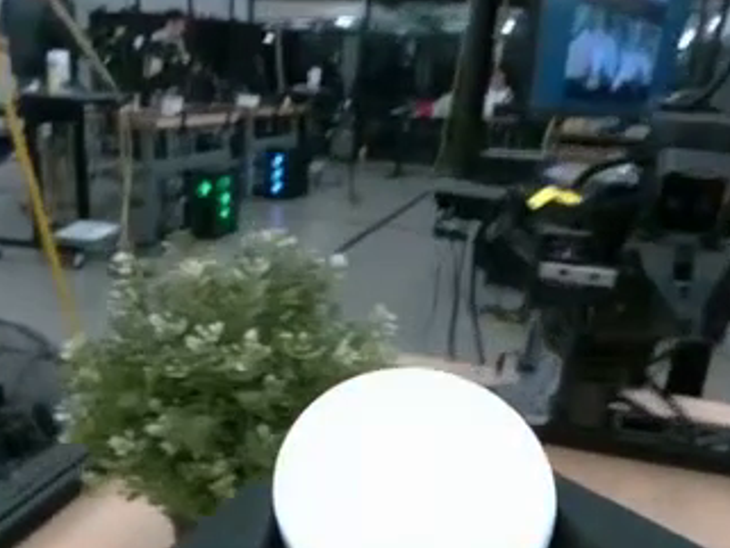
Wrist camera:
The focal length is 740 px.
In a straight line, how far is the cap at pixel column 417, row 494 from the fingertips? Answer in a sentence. Right now, the cap at pixel column 417, row 494 is 0.022 meters from the gripper tips.
